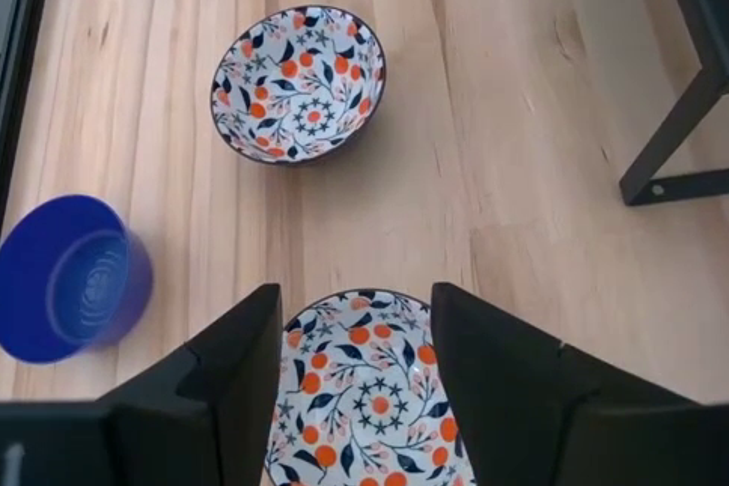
fingertip offset to the floral bowl located at <368, 391> (cm): right: 2.0 / down: 13.7 / forward: 14.1
